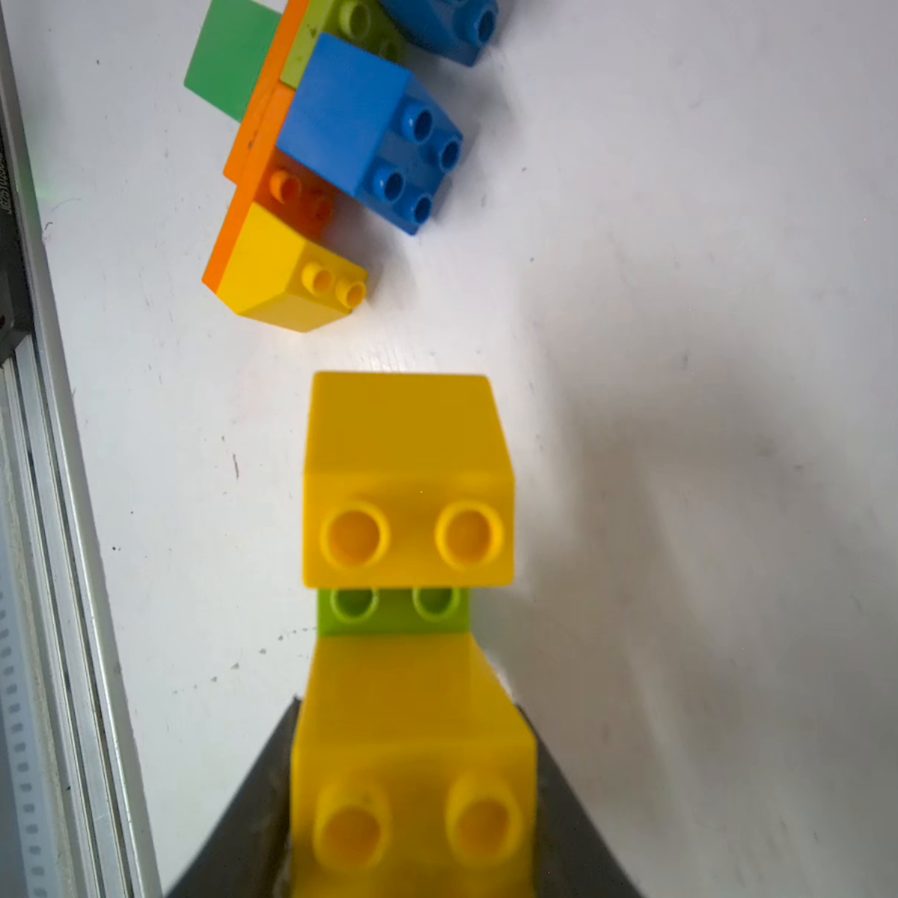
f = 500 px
Before approaching the light green plate located at 393,611, the arm must first move 0 centimeters left and 2 centimeters up.
